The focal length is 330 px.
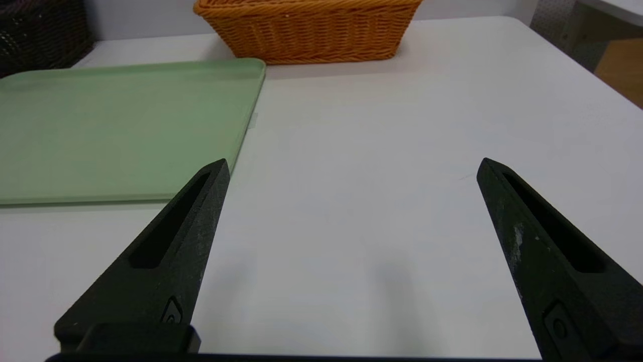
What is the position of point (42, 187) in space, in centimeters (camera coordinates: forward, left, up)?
(29.0, 25.3, -0.4)

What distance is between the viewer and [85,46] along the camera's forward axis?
0.54 m

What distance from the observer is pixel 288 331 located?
0.610ft

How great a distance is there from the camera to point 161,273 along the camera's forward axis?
7.0cm

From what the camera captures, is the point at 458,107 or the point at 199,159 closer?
the point at 199,159

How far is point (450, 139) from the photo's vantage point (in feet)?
1.01

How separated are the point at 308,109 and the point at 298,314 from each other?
233 millimetres

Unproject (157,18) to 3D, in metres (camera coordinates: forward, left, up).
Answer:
(0.558, 0.288, 0.284)

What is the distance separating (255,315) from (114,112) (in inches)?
12.67

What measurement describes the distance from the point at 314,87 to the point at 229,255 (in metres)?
0.25

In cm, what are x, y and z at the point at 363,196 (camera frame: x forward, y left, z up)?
(26.0, -3.1, -1.1)

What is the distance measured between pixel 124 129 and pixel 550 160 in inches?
16.59

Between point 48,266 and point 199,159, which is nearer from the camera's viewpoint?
point 48,266

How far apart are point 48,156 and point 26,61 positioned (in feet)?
0.82

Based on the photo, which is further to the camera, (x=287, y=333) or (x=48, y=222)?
(x=48, y=222)

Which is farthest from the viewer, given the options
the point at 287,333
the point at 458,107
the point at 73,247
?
the point at 458,107

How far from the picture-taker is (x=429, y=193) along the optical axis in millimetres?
259

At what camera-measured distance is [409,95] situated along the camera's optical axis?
37.4cm

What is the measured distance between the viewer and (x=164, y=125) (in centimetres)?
35.3

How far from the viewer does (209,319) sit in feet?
0.64

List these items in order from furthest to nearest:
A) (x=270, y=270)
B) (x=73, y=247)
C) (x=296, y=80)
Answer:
(x=296, y=80), (x=73, y=247), (x=270, y=270)

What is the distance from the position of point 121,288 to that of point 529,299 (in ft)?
0.32

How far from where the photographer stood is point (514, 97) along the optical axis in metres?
0.36
